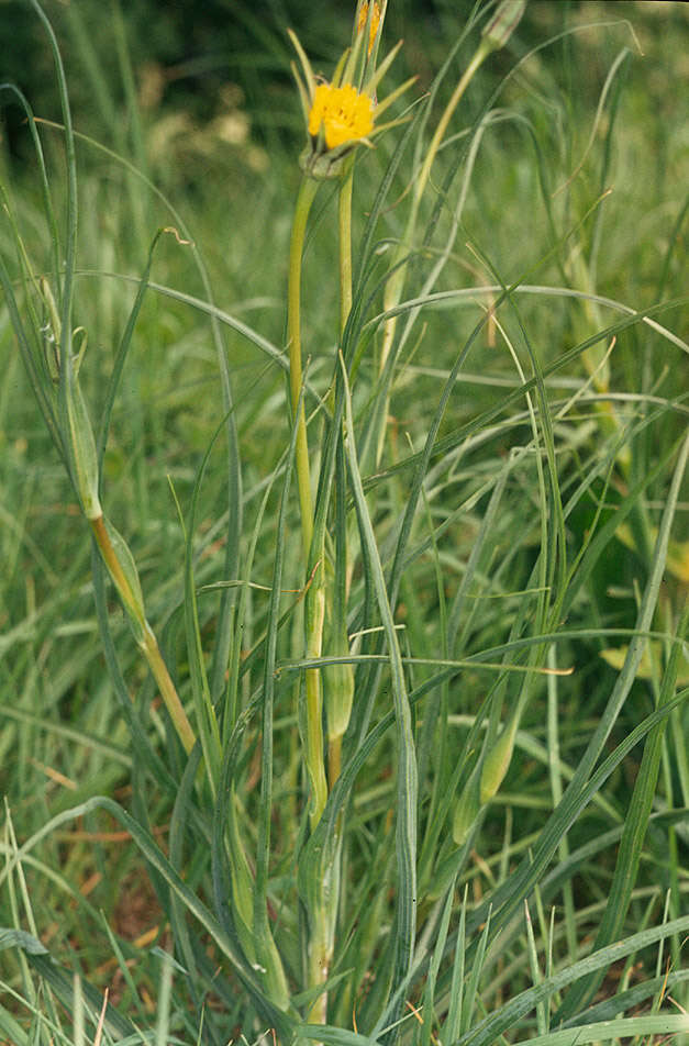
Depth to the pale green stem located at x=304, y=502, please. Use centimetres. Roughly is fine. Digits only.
67
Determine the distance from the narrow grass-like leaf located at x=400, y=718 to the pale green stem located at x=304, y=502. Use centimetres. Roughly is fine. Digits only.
10
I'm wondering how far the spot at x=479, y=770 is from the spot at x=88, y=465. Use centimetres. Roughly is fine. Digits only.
22
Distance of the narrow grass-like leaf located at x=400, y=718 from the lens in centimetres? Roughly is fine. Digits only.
64
